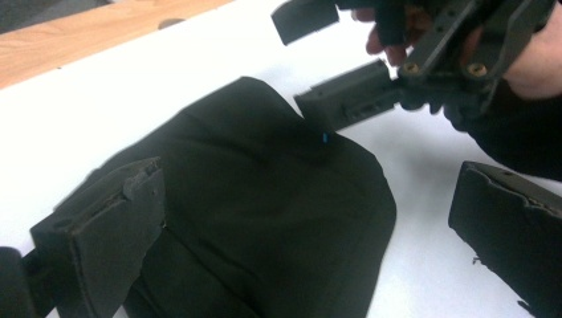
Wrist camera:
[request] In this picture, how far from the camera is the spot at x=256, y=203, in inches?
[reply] 8.4 inches, roughly.
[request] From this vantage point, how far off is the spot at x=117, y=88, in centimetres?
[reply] The camera is 25.6 centimetres from the spot at x=117, y=88.
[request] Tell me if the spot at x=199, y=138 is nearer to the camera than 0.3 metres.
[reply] yes
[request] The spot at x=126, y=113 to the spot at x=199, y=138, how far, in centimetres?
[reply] 6.8 centimetres
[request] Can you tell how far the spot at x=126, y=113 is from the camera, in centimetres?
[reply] It's 24.2 centimetres away.
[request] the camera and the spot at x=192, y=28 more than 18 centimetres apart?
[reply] yes
